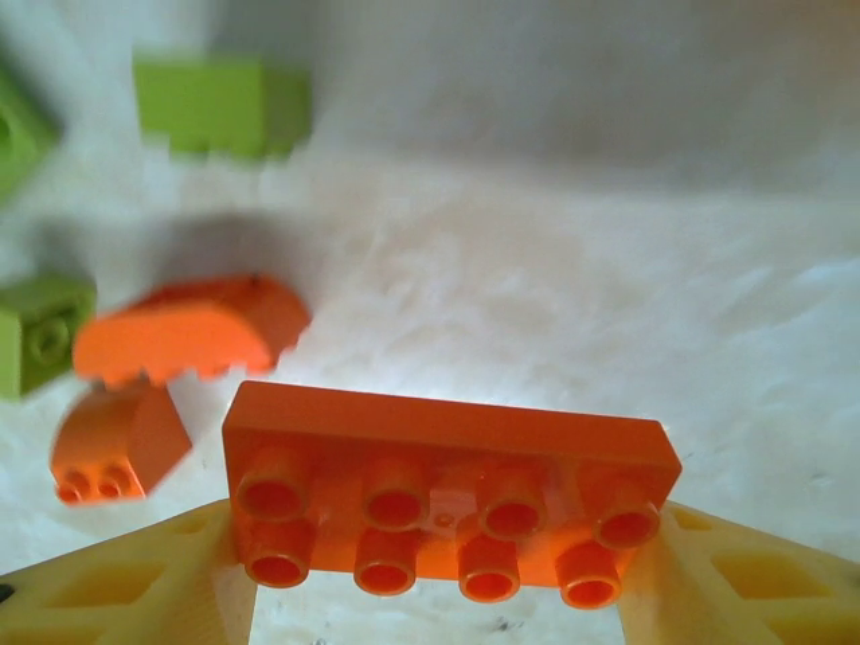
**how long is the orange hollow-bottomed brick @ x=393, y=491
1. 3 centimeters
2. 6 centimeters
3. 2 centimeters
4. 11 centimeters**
2

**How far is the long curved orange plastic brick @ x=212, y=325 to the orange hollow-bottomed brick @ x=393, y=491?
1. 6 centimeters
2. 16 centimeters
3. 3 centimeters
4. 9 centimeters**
4

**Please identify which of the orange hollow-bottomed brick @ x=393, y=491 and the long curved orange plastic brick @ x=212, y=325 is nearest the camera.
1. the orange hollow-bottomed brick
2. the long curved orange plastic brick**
1

